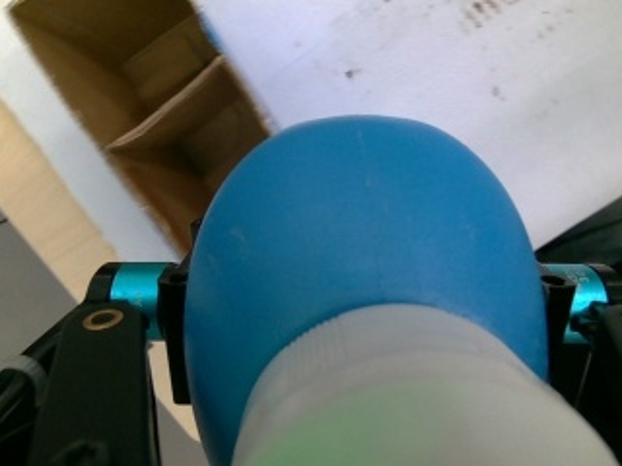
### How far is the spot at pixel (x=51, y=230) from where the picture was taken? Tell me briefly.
The range from the camera to the spot at pixel (x=51, y=230) is 453 mm.

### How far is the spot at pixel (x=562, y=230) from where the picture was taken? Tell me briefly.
The range from the camera to the spot at pixel (x=562, y=230) is 441 mm.

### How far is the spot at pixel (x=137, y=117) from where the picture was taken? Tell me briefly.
The range from the camera to the spot at pixel (x=137, y=117) is 361 mm.

